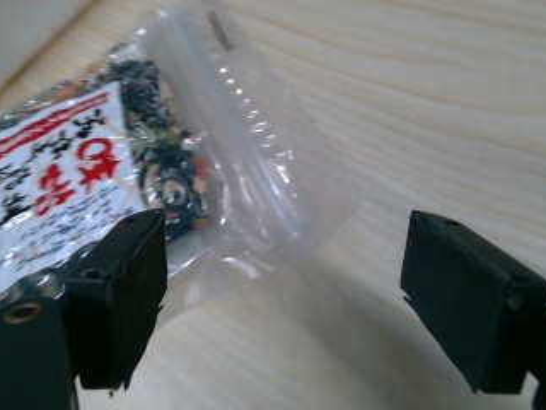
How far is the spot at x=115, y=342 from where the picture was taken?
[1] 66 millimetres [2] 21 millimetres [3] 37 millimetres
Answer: 1
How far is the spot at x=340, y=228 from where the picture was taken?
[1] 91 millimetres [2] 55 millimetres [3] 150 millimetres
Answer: 3
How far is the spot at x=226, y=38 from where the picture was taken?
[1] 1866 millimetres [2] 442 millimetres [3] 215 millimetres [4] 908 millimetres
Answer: 3
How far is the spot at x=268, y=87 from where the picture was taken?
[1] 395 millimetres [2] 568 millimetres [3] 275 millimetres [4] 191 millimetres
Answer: 4
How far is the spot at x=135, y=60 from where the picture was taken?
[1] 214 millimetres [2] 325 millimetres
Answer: 1
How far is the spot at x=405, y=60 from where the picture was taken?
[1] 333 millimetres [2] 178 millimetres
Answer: 2
